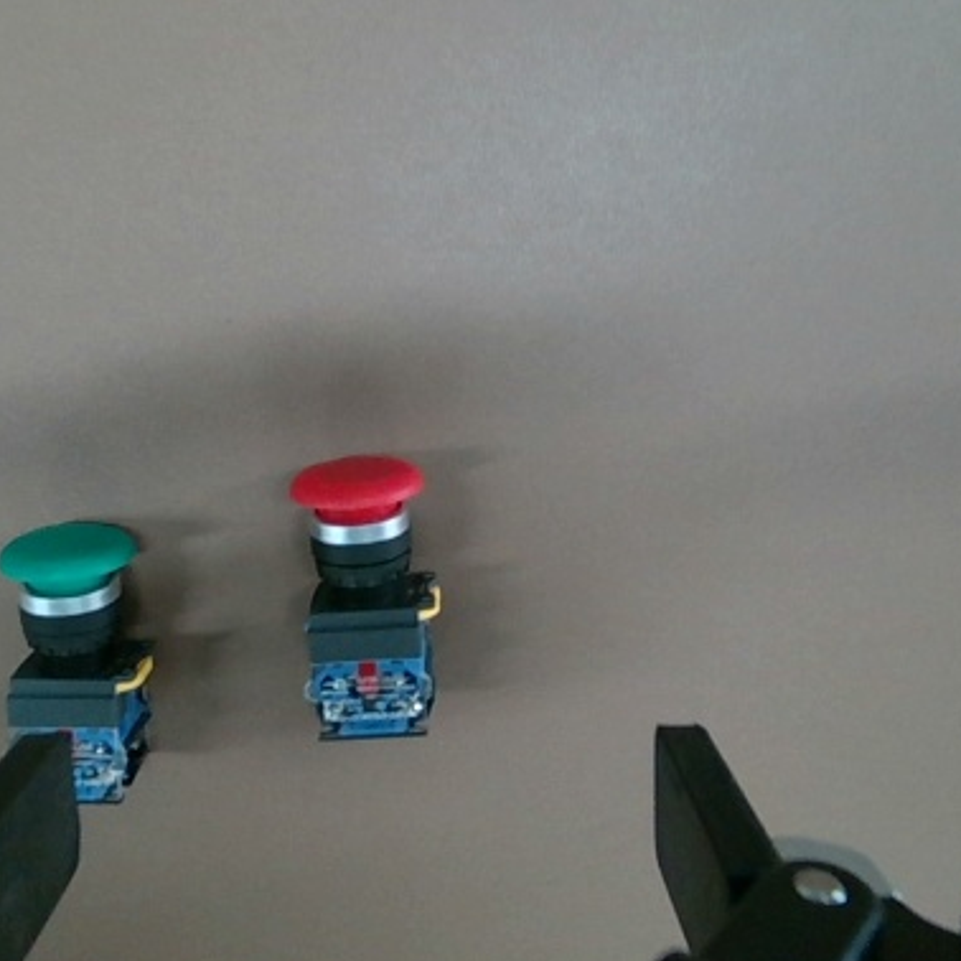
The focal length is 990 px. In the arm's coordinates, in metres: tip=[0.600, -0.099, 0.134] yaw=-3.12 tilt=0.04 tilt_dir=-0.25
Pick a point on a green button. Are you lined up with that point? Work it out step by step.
Green button: pixel (72, 626)
Where the gripper would land: (403, 546)
Offset right in the image ≈ -0.097 m
Offset up in the image ≈ -0.022 m
Image right, in the arm's axes = (cos(yaw), sin(yaw)) = (cos(-3.12), sin(-3.12)) = (-1.000, -0.022)
Image up, in the arm's axes = (-sin(yaw), cos(yaw)) = (0.022, -1.000)
Move = offset right × image right + offset up × image up = -0.097 × (-1.000, -0.022) + (-0.022) × (0.022, -1.000) = (0.097, 0.024) m
Goal = tip + move = (0.600, -0.099) + (0.097, 0.024) = (0.697, -0.075) m
Distance to move = √(0.097² + 0.024²) = 0.100 m
Lined up (within 0.02 m)? 0.100 ≥ 0.02, so no
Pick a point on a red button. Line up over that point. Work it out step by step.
Red button: pixel (367, 588)
Where the gripper would land: (403, 546)
Offset right in the image ≈ -0.011 m
Offset up in the image ≈ -0.014 m
Image right, in the arm's axes = (cos(yaw), sin(yaw)) = (cos(-3.12), sin(-3.12)) = (-1.000, -0.022)
Image up, in the arm's axes = (-sin(yaw), cos(yaw)) = (0.022, -1.000)
Move = offset right × image right + offset up × image up = -0.011 × (-1.000, -0.022) + (-0.014) × (0.022, -1.000) = (0.011, 0.014) m
Goal = tip + move = (0.600, -0.099) + (0.011, 0.014) = (0.611, -0.085) m
Distance to move = √(0.011² + 0.014²) = 0.018 m
Lined up to begin with (within 0.02 m)? 0.018 < 0.02, so yes
